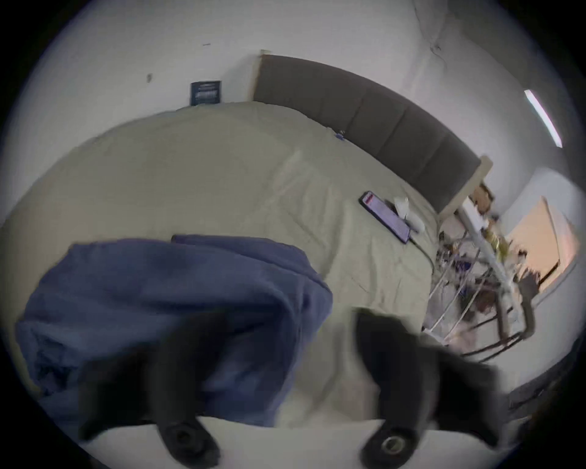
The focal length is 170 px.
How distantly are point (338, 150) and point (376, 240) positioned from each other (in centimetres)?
31.3

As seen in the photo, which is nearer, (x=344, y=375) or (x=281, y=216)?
(x=344, y=375)

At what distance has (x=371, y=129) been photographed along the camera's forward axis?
532 mm

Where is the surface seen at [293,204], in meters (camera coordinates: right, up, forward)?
(0.000, 0.049, 0.277)

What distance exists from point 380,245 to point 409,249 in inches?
3.48

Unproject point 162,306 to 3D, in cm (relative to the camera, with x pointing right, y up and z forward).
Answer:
(-8.9, -4.8, 8.9)

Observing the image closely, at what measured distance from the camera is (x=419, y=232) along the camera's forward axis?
34.8 centimetres

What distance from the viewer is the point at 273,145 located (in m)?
0.384

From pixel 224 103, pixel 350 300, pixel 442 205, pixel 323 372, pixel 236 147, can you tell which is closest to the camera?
pixel 323 372

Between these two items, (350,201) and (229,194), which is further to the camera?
(350,201)

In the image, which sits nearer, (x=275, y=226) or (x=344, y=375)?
(x=344, y=375)

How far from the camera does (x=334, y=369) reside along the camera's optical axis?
14.6cm

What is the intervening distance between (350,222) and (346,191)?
3.41 inches

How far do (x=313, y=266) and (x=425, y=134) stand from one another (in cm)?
61.7

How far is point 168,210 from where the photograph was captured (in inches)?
8.02

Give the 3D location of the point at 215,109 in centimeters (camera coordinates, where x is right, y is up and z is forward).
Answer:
(-31.5, 50.8, 53.2)

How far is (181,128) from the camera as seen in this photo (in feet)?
1.222

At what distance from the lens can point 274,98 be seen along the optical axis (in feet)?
2.286

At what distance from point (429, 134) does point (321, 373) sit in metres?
0.714

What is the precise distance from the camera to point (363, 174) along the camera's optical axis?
0.419 metres

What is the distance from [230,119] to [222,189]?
0.379m

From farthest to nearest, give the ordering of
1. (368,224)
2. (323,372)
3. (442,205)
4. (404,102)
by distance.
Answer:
(442,205)
(404,102)
(368,224)
(323,372)

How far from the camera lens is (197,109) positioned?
515 millimetres
